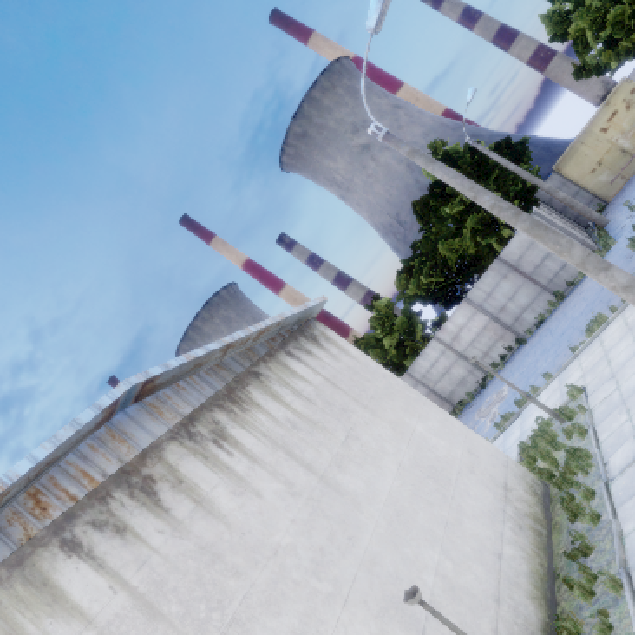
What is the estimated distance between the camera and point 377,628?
8.56 metres

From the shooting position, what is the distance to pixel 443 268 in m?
35.0

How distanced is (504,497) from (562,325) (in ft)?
46.9

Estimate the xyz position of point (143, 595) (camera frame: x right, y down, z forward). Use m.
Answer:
(-2.31, 3.67, 6.86)

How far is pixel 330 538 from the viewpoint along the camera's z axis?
9602 mm

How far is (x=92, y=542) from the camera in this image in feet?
23.2

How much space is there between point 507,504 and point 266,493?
700 centimetres

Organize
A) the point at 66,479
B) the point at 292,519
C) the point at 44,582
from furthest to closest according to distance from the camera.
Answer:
1. the point at 292,519
2. the point at 66,479
3. the point at 44,582

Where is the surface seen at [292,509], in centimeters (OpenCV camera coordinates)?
(-49, 342, 968)

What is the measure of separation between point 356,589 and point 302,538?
1158 millimetres

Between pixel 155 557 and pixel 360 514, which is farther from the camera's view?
pixel 360 514

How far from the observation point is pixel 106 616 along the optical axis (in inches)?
252

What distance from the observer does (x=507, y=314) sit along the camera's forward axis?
31572 mm

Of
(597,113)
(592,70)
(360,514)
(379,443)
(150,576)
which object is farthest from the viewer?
(592,70)

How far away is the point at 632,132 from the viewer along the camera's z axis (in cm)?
3525

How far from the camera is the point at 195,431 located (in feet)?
32.7

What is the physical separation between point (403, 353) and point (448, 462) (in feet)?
67.0

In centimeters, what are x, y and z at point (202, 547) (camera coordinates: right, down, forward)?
(-176, 346, 798)

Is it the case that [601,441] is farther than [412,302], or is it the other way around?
[412,302]

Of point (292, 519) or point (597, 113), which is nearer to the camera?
point (292, 519)

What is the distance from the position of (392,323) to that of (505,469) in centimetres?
2059

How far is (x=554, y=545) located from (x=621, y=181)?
29014 mm

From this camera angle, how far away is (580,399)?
59.8 feet
